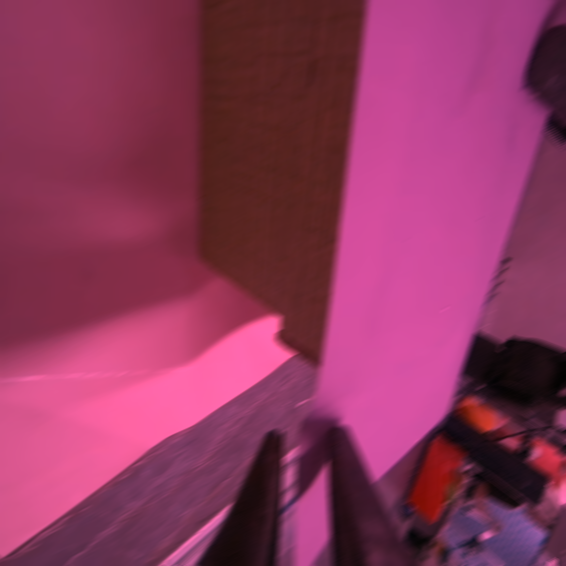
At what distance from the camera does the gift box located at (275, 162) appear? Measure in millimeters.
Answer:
77 mm
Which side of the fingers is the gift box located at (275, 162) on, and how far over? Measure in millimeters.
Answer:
6 mm left
